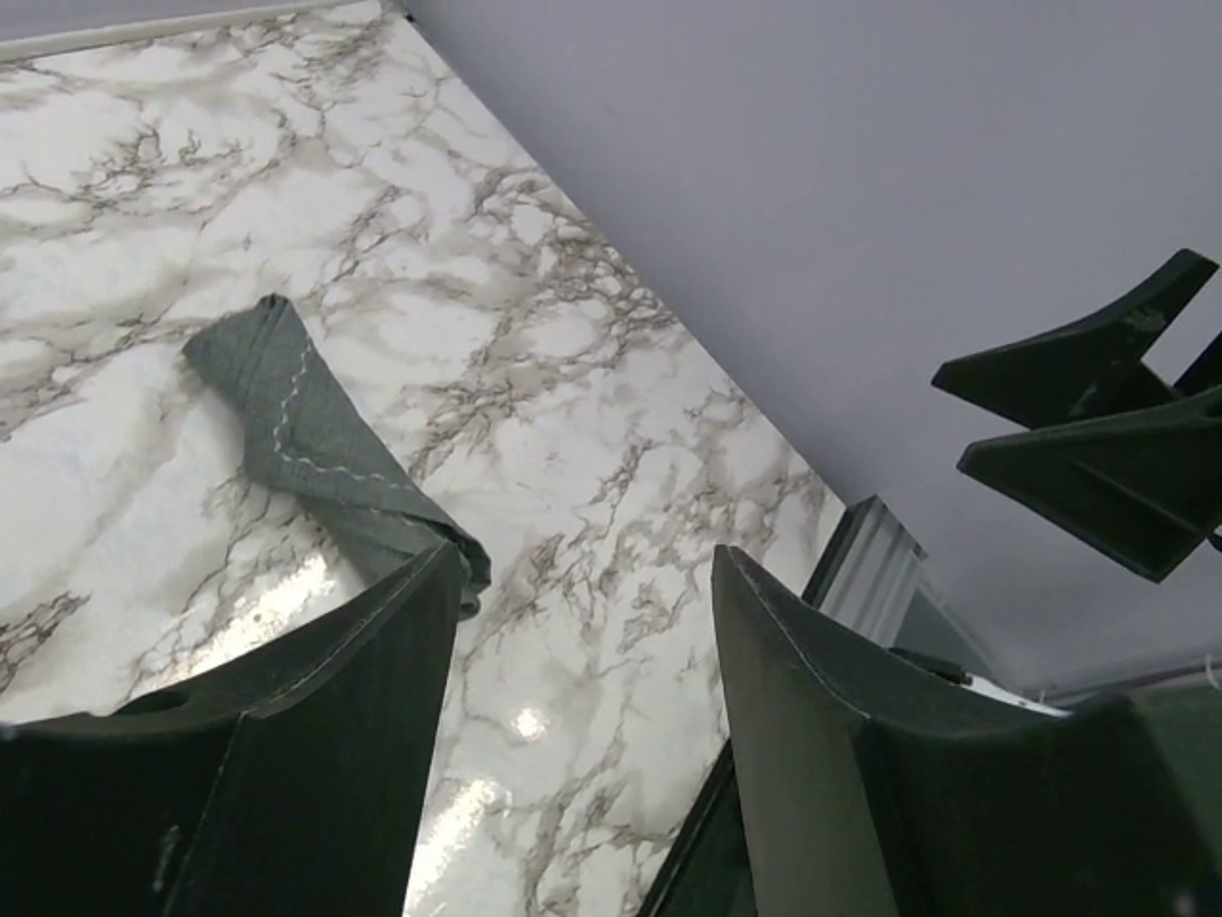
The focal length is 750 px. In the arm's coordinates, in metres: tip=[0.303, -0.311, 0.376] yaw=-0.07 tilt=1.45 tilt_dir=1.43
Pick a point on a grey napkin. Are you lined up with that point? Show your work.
Grey napkin: at (312, 447)
Where the gripper would land if it went straight down: (262, 794)
Error right in the picture: about -0.024 m (measured in the arm's xy plane; from this camera angle, the point appears right of the landing spot)
Error up in the picture: about 0.189 m
Picture right, in the arm's axes = (cos(yaw), sin(yaw)) = (cos(-0.07), sin(-0.07)) = (0.998, -0.070)
Picture up, in the arm's axes = (-sin(yaw), cos(yaw)) = (0.070, 0.998)
Move = error right * picture right + error up * picture up = -0.024 * (0.998, -0.070) + 0.189 * (0.070, 0.998) = (-0.011, 0.190) m
New position = tip + move = (0.303, -0.311) + (-0.011, 0.190) = (0.292, -0.121) m
Distance to move = sqrt((-0.011)^2 + 0.190^2) = 0.190 m
Lined up (within 0.02 m)? 0.190 >= 0.02, so no
